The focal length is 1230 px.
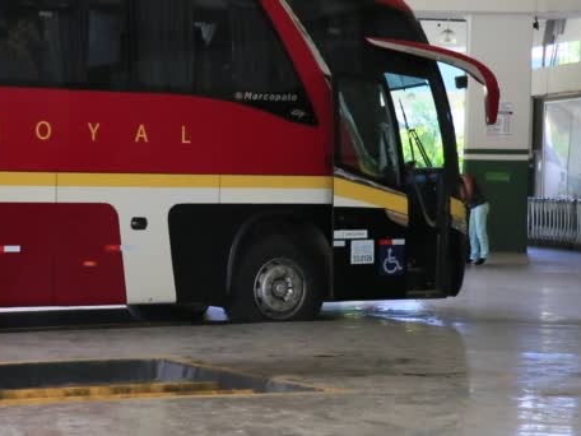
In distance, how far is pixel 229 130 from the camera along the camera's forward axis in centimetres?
1154

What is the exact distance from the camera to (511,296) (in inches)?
614

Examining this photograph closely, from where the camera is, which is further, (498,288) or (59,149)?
(498,288)

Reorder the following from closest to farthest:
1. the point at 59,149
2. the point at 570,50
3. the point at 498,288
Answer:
1. the point at 59,149
2. the point at 498,288
3. the point at 570,50

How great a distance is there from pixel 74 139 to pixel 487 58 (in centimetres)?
1373

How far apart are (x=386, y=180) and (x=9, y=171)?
12.1ft

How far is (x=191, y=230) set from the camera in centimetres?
1143

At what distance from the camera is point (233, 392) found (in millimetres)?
8362

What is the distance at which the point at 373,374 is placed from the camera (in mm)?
8924

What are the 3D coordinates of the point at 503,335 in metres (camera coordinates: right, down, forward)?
(1.99, 1.10, 11.50)

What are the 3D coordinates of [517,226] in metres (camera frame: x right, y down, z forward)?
(4.35, 0.16, 23.64)

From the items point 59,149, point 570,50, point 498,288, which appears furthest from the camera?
point 570,50

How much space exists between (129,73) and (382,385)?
14.0 feet

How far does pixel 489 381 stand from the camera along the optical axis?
8.67 metres

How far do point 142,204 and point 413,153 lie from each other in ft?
9.33

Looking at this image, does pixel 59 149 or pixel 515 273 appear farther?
pixel 515 273

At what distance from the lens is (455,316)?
13.2 metres

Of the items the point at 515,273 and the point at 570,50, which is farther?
the point at 570,50

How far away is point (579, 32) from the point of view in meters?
27.9

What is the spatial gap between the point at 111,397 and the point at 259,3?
16.8 ft

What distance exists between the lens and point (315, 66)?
11.9m

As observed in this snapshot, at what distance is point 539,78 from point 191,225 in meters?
19.6

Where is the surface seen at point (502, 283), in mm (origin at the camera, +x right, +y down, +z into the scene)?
(3009, 931, 17530)
